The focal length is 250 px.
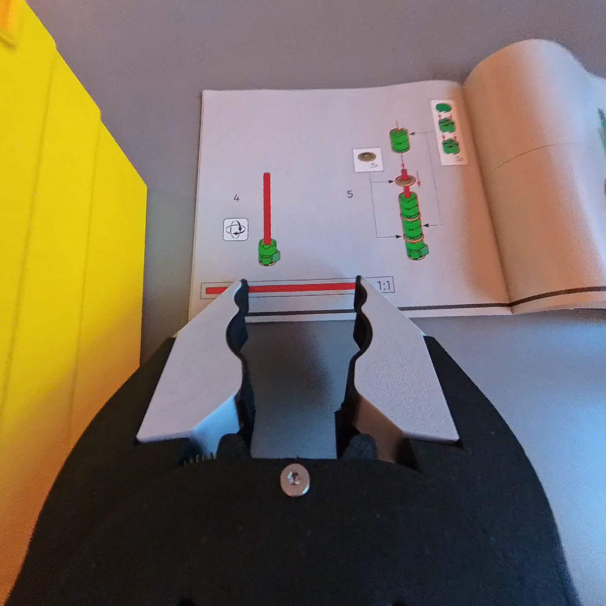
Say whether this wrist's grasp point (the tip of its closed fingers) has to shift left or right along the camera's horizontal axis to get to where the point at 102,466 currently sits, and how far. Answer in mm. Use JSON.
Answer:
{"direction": "left", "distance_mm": 44}

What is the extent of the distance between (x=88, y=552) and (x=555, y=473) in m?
0.202

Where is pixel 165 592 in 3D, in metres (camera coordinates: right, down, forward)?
(-0.021, 0.043, 0.038)

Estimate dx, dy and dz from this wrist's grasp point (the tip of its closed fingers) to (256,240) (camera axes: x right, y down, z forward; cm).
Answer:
(-3.0, -2.6, 1.2)

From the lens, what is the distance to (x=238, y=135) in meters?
0.182

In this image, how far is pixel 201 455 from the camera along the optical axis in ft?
0.218

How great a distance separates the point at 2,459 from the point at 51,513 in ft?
0.125

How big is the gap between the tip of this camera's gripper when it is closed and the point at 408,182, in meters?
0.102

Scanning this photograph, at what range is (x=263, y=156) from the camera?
179 mm

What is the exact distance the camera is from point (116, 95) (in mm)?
190

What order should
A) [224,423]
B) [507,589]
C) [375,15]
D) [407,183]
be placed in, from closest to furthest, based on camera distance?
[507,589] → [224,423] → [407,183] → [375,15]

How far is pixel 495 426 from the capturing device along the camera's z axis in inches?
2.48

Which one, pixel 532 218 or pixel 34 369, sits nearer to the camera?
pixel 34 369

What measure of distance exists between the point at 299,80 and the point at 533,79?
154 millimetres

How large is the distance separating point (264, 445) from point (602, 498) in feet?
0.594

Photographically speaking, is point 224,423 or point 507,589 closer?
point 507,589

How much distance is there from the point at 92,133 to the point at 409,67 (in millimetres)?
224

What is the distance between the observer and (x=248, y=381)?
76mm

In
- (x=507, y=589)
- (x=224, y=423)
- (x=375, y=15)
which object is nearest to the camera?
(x=507, y=589)

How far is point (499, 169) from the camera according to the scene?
0.164m

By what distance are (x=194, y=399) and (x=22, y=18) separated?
13.9cm

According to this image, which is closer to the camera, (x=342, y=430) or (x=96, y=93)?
(x=342, y=430)

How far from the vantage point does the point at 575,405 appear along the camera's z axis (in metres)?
0.144

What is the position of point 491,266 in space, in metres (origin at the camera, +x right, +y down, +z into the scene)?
(0.120, -0.023, 0.161)

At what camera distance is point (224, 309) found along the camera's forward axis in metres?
0.106

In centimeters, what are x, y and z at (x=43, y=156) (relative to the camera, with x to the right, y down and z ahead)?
(-9.1, -5.1, 8.9)

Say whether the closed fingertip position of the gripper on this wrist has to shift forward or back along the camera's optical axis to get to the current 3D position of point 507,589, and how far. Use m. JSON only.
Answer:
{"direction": "back", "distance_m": 0.115}
